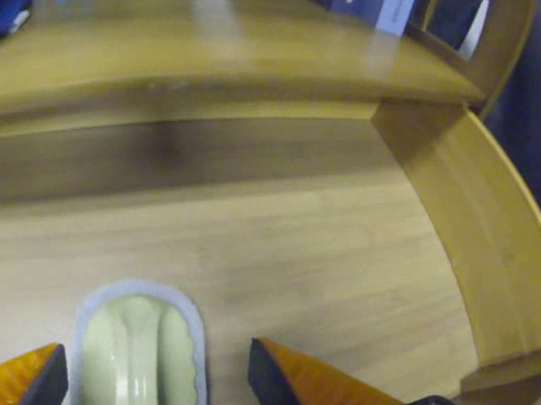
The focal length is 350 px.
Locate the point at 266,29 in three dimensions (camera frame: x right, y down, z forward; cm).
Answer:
(0.6, -13.0, 20.9)

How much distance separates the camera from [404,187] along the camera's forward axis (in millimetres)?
319

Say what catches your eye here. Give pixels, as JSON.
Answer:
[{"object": "pale green soap dish", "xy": [139, 377]}]

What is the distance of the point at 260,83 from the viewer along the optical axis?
165mm

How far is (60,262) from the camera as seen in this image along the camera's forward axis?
0.192 metres

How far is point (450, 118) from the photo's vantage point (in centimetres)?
26.4

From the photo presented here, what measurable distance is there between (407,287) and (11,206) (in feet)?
1.000

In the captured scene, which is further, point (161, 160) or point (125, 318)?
point (161, 160)

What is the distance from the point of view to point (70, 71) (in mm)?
135

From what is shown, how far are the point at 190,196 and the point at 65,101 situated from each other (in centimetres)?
13.4

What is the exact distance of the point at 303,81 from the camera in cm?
17.4

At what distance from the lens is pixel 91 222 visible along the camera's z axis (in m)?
0.216

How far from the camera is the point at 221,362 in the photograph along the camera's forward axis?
0.182 meters

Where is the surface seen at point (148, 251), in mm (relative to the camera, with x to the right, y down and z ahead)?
(-77, 37, 215)

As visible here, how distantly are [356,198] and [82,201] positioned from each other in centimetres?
21.7

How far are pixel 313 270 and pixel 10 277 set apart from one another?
20.3 cm

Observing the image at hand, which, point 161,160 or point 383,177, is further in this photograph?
point 383,177

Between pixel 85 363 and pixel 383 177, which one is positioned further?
pixel 383 177
